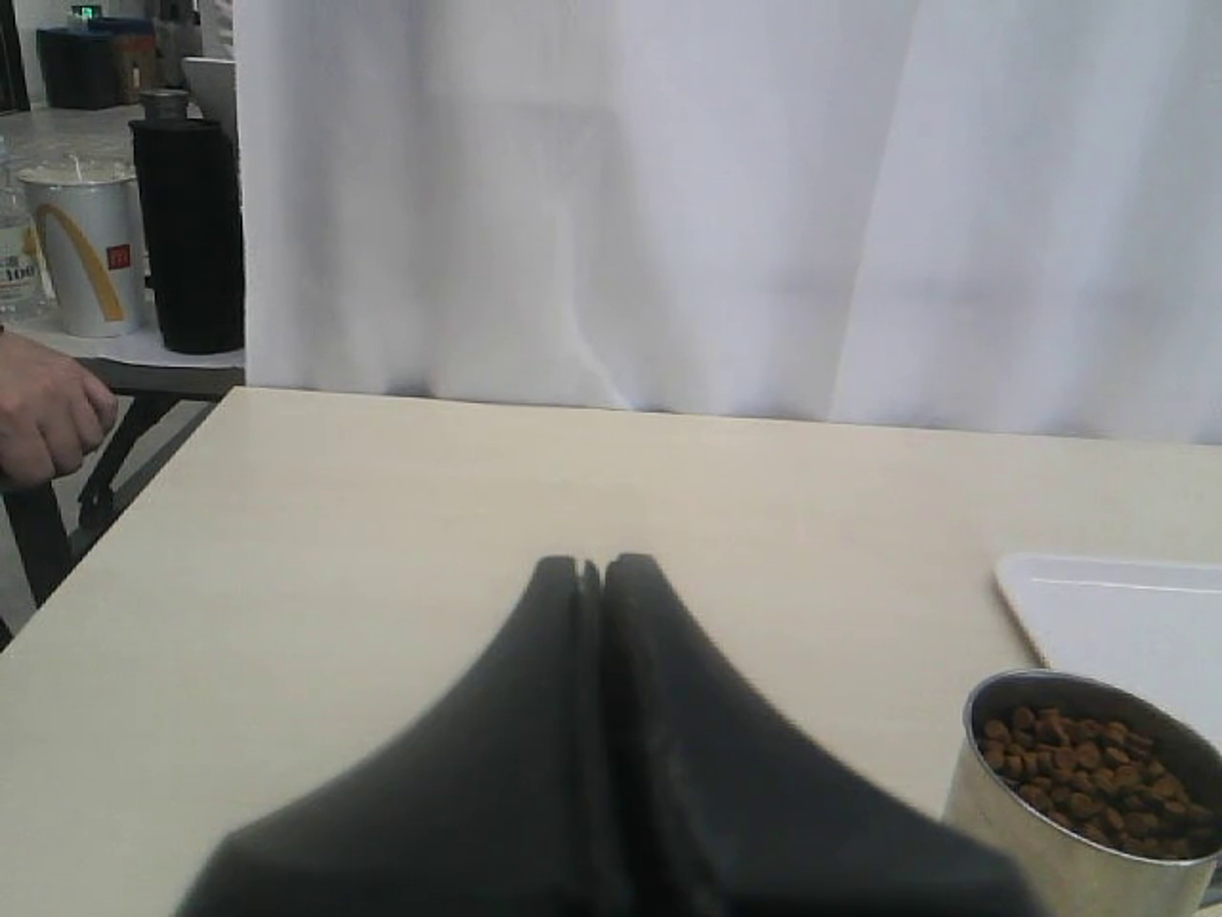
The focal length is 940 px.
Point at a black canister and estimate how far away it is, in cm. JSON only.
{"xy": [184, 157], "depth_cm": 78.7}
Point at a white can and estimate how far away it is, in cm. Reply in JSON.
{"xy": [86, 220], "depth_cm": 82.4}
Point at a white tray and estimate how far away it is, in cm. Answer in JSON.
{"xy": [1135, 625], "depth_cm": 48.9}
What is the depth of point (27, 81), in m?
4.076
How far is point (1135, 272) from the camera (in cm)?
64.9
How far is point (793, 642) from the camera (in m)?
0.457
